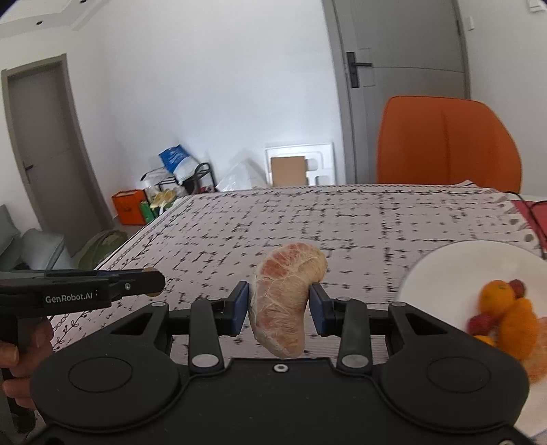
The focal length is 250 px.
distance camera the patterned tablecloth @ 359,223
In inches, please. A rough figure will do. 14 in
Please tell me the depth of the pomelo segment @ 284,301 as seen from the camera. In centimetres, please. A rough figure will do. 12 cm
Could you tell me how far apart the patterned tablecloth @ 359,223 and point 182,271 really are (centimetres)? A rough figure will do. 25 cm
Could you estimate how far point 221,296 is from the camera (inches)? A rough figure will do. 10 in
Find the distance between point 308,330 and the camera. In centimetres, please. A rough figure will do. 22 cm
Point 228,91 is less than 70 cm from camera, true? No
